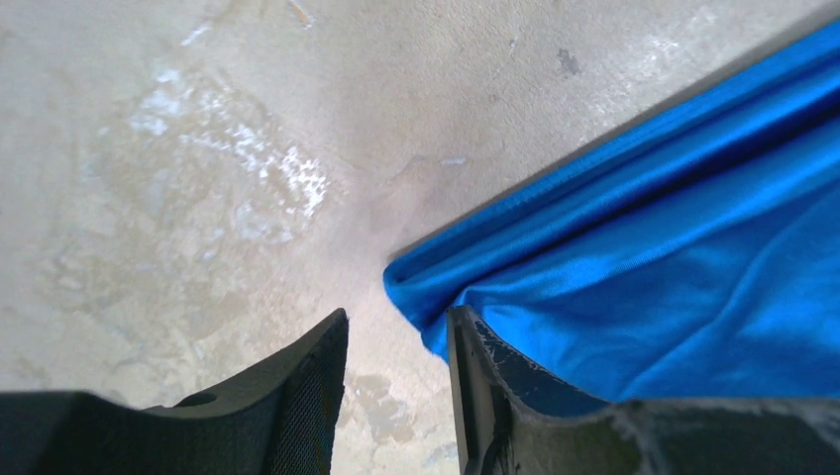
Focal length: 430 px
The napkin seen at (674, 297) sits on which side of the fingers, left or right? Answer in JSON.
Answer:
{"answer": "right"}
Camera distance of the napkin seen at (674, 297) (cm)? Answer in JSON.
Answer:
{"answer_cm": 18.7}
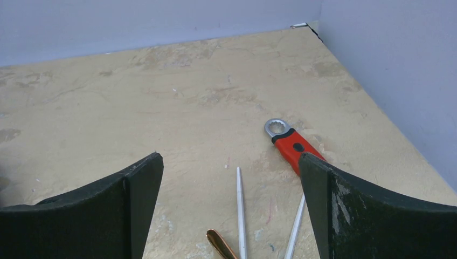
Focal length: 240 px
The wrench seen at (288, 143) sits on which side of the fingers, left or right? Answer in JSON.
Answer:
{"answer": "right"}
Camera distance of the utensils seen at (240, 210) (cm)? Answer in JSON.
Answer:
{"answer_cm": 23.9}
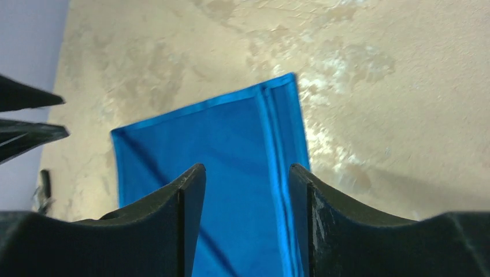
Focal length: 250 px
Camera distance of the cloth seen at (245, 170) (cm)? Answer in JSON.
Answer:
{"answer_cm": 23.5}
